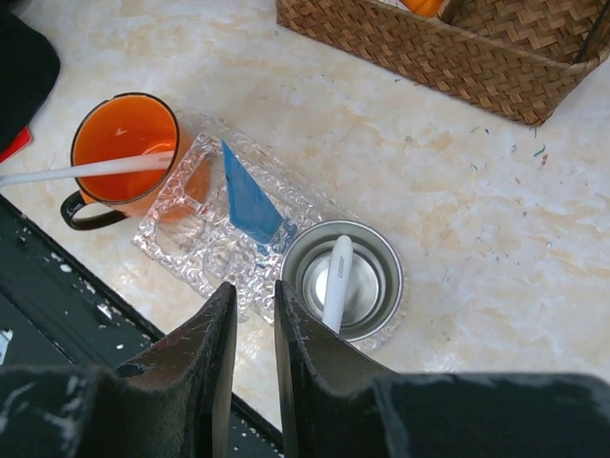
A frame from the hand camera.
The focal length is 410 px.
Question: What's the length of the vector from the surface at (x=269, y=66) to the surface at (x=588, y=311)? Use a full sentence.
Answer: A string stretched from the surface at (x=269, y=66) to the surface at (x=588, y=311) would measure 33.9 centimeters.

Question: So how far away from us is the surface at (x=52, y=348) in this picture? Use a full sentence.
Answer: Measured from the camera, the surface at (x=52, y=348) is 35.6 centimeters away.

Question: what is distance of the surface at (x=119, y=333) to the camera
Use a full sentence.
Answer: The surface at (x=119, y=333) sits 35.8 centimeters from the camera.

Question: Measure the straight-line distance from the surface at (x=119, y=333) to the surface at (x=460, y=294). Use a full sentence.
Answer: From the surface at (x=119, y=333) to the surface at (x=460, y=294) it is 29.5 centimeters.

